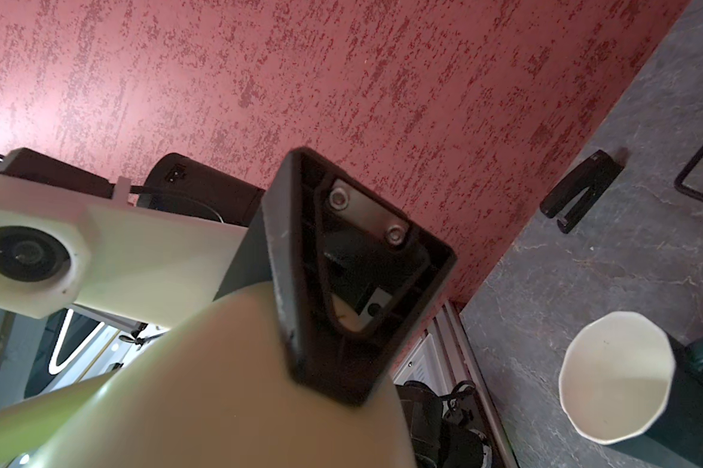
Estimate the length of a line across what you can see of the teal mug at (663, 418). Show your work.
Physical size ≈ 7.6 cm
Edges: (657, 464), (674, 340)
Apparent size = sqrt((674 - 657)^2 + (464 - 340)^2) = 125 px
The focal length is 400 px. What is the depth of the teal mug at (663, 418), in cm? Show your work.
Distance = focal length * physical size / apparent size = 400 * 7.6 / 125 = 24.3 cm
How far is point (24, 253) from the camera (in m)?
0.124
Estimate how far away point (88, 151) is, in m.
0.587
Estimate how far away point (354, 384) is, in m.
0.077
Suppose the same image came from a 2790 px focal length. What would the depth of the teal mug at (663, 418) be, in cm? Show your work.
Distance = focal length * physical size / apparent size = 2790 * 7.6 / 125 = 169.6 cm
